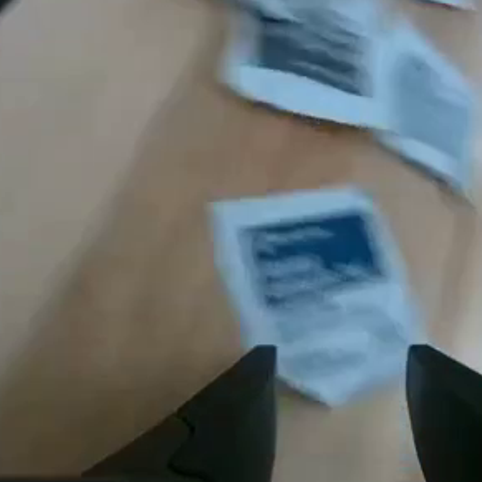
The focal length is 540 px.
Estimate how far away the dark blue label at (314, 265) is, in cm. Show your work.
Real size ≈ 1.9 cm
Endpoints: (305, 218), (321, 296)
Size in the image = √((321 - 305)² + (296 - 218)²) = 80 px
Depth = focal length × real size / size in the image = 540 × 1.9 / 80 = 12.8 cm
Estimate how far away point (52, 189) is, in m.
0.098
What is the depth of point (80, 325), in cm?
9.6
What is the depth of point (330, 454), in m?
0.121
